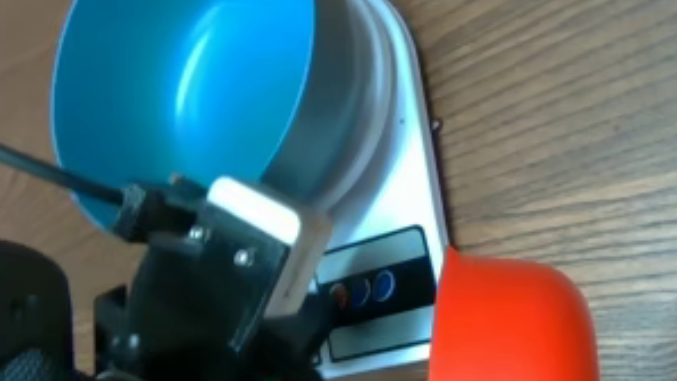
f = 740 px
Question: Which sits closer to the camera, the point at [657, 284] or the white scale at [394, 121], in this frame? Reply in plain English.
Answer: In the depth comparison of the point at [657, 284] and the white scale at [394, 121], the closer one is the point at [657, 284].

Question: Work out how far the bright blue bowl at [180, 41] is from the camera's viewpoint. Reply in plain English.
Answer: Looking through the camera, the bright blue bowl at [180, 41] is about 42.4 cm away.

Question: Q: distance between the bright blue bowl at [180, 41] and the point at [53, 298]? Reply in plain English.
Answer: Measured point to point, the bright blue bowl at [180, 41] and the point at [53, 298] are 25.2 cm apart.

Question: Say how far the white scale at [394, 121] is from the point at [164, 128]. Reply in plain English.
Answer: The direct distance between the white scale at [394, 121] and the point at [164, 128] works out to 13.5 cm.

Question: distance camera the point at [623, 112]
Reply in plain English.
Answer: The point at [623, 112] sits 32.4 cm from the camera.

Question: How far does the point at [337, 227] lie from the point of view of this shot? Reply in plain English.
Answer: The distance from the camera to the point at [337, 227] is 37.8 cm.

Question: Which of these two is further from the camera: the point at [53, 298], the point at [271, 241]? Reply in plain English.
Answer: Of the point at [53, 298] and the point at [271, 241], the one with the larger depth is the point at [271, 241].

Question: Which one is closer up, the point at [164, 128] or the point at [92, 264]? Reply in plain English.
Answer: Between the point at [92, 264] and the point at [164, 128], the nearer to the camera turns out to be the point at [164, 128].

